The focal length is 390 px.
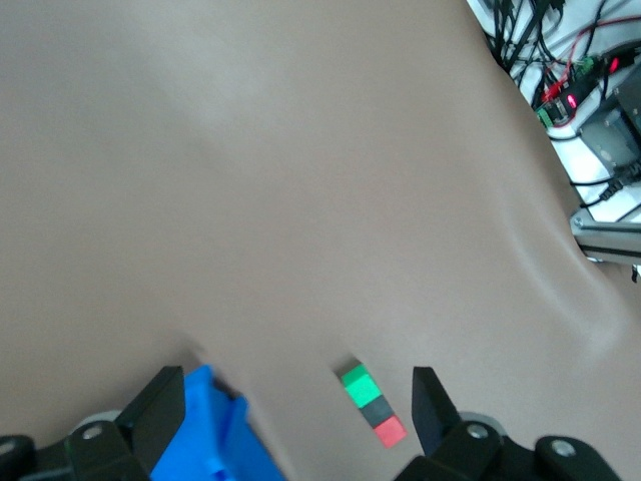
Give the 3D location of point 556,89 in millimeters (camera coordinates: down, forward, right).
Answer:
(-212, 526, 319)

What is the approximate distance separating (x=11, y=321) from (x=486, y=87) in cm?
71.9

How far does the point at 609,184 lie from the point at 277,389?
544 mm

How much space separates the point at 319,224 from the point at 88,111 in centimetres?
33.3

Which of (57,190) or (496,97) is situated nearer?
(57,190)

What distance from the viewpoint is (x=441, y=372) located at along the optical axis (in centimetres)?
56.3

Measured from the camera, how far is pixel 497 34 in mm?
521

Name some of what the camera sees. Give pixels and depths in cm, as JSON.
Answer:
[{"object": "green cube", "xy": [357, 386], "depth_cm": 53.0}]

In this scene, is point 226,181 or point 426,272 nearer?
point 226,181

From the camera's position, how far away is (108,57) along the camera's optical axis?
494mm

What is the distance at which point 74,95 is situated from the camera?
0.495 m

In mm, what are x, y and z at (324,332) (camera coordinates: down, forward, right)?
(121, 538, 1)

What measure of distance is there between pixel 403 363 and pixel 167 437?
1.508 ft

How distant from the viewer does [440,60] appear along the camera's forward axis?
20.89 inches

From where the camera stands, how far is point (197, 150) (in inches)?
20.05

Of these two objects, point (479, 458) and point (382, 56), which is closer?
point (479, 458)

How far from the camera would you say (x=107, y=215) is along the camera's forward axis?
1.665ft

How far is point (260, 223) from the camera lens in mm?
522
